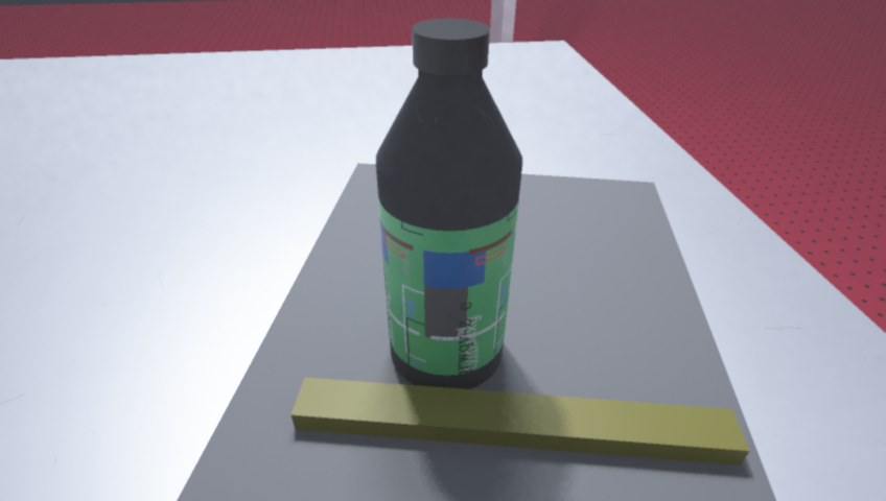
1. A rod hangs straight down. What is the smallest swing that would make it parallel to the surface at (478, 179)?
29 degrees
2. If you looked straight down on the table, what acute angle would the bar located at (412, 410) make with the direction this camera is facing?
85 degrees
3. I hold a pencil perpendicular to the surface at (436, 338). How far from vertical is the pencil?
90 degrees
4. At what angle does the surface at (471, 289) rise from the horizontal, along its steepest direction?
90 degrees
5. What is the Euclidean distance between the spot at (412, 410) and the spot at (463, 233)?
3.9 in
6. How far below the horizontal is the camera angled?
37 degrees
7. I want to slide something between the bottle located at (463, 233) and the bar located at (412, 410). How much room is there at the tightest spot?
0.2 in
